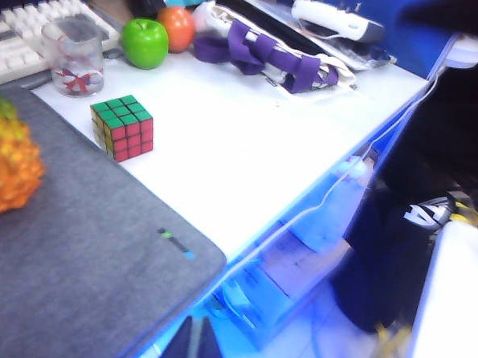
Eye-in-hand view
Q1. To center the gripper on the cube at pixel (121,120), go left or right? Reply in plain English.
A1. Relative to my fingers, the cube at pixel (121,120) is on my left.

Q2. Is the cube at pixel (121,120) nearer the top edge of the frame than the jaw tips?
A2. Yes.

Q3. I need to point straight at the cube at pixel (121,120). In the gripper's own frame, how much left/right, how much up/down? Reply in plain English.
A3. To line the gripper up with the cube at pixel (121,120) in its own frame, it should move 130 mm left and 78 mm down.

